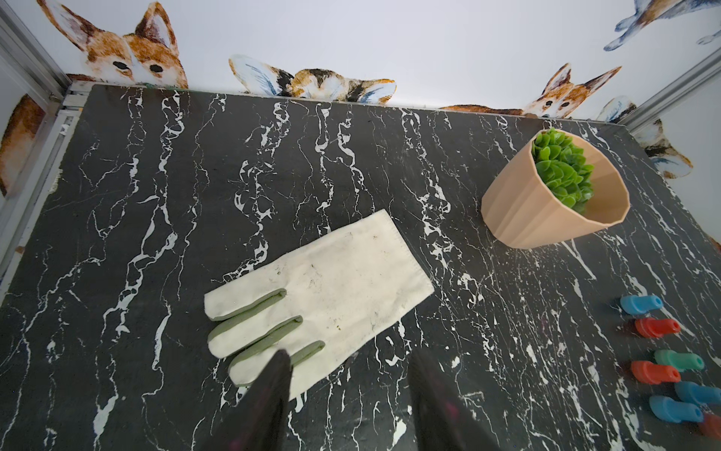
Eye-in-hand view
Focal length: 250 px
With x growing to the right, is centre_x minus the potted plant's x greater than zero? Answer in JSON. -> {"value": "no"}
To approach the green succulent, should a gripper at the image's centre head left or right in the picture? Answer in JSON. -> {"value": "right"}
